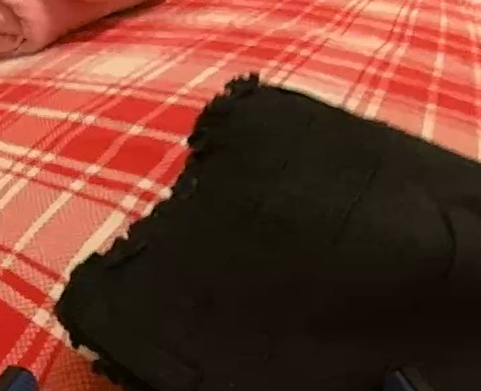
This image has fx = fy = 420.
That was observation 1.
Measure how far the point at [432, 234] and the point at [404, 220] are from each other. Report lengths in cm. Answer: Around 1.0 cm, point to point.
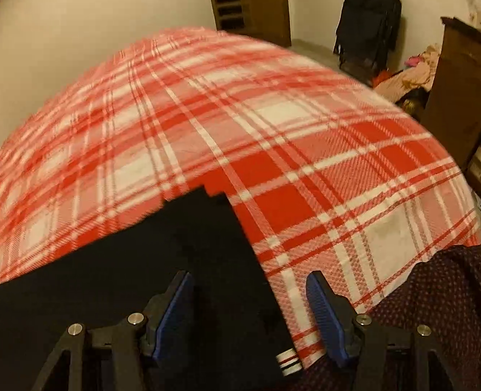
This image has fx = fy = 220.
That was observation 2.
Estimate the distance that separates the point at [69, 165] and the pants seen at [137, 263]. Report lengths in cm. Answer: Somewhere around 24.5 cm.
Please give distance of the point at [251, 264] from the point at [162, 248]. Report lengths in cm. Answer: Just about 6.6 cm.
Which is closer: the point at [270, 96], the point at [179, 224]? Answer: The point at [179, 224] is closer.
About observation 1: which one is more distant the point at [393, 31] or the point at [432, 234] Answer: Probably the point at [393, 31].
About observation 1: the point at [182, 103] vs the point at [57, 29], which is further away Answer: Farther: the point at [57, 29]
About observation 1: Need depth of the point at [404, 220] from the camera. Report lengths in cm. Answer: The depth is 12.9 cm.
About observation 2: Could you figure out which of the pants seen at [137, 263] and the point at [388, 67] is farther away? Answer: The point at [388, 67] sits farther back.
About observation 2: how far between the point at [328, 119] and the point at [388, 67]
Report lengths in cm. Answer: The distance is about 177.2 cm.
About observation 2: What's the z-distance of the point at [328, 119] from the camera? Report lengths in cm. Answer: Roughly 21.4 cm.
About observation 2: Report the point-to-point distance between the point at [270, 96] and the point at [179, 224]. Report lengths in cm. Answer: Estimated: 19.2 cm.
